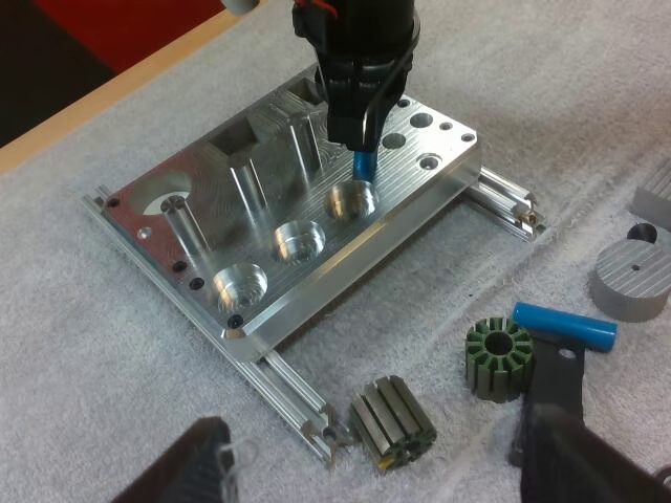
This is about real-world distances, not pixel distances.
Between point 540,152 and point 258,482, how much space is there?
0.35m

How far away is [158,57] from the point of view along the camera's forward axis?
2.383 feet

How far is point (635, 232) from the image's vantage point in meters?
0.46

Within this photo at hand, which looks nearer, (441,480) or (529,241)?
(441,480)

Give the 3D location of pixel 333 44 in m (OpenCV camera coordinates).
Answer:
(-0.008, -0.122, 0.357)

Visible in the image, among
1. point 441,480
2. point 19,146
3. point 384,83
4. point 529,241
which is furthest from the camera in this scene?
point 19,146

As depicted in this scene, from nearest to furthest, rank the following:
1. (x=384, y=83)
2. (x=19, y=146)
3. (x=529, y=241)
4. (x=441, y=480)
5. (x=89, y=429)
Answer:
(x=384, y=83)
(x=441, y=480)
(x=89, y=429)
(x=529, y=241)
(x=19, y=146)

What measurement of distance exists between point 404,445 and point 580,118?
342 mm

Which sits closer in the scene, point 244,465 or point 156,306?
point 244,465

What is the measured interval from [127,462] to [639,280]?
353mm

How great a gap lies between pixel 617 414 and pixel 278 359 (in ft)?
0.70

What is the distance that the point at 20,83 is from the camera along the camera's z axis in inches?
37.32

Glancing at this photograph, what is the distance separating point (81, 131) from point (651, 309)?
55.3 centimetres

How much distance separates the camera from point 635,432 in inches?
15.09

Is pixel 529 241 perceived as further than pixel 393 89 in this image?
Yes

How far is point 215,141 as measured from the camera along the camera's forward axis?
526mm

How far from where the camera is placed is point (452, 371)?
16.77 inches

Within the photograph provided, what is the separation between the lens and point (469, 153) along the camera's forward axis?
47.7 cm

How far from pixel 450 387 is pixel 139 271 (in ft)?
0.88

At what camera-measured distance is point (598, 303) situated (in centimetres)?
43.7

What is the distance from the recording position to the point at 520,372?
38.3cm

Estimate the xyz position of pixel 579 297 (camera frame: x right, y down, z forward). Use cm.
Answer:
(16.0, 2.4, 44.8)

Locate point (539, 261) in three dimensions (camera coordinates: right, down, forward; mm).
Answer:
(140, -1, 471)
